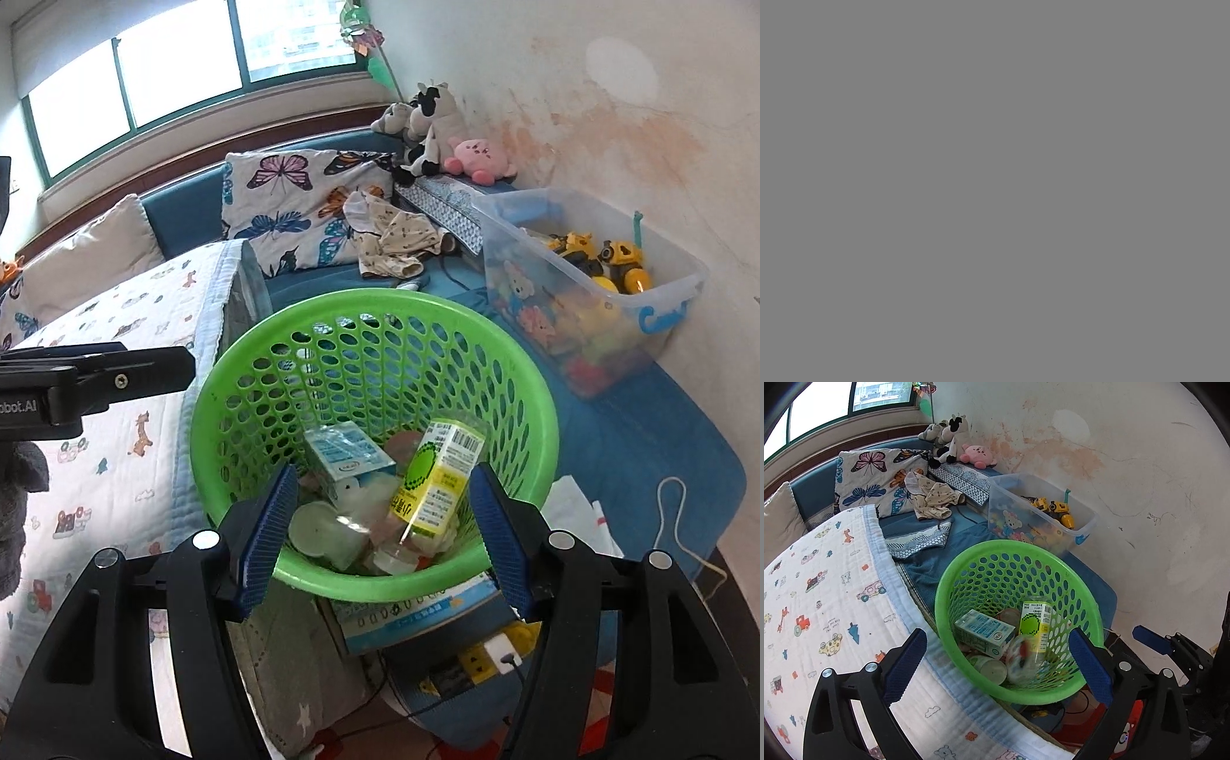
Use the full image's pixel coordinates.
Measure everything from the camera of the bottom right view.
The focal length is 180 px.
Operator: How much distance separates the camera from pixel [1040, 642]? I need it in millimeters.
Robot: 308 mm.
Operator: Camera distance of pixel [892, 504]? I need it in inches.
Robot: 30.4 in.
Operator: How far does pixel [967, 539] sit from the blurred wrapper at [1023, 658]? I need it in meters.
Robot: 0.582 m.
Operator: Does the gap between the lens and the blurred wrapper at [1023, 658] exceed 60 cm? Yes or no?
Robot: No.
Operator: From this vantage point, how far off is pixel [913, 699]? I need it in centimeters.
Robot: 14.2 cm.
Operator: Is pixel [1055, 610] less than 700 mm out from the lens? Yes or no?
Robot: Yes.
